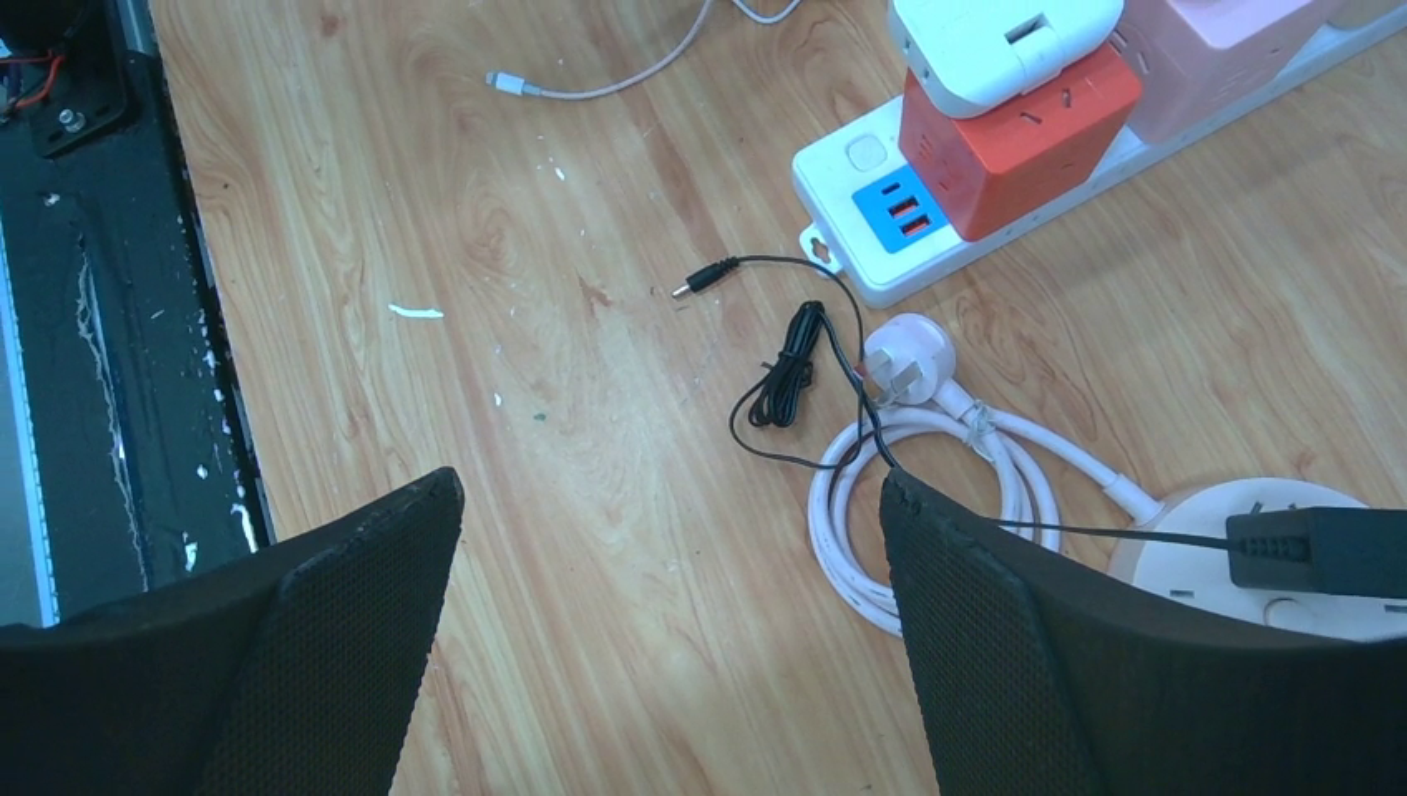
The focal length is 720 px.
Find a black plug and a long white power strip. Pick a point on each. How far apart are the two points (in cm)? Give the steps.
Black plug: pixel (1331, 551), depth ≈ 20.9 cm
Long white power strip: pixel (851, 158), depth ≈ 31.9 cm
Offset across the image ≈ 19.3 cm
Depth offset = 31.9 − 20.9 = 11.0 cm
Distance = √(offset across the image² + depth offset²) = √(19.3² + 11.0²) = 22.2 cm
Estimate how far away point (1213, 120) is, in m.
0.301
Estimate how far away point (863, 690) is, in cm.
29.7
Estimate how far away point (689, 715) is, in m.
0.308
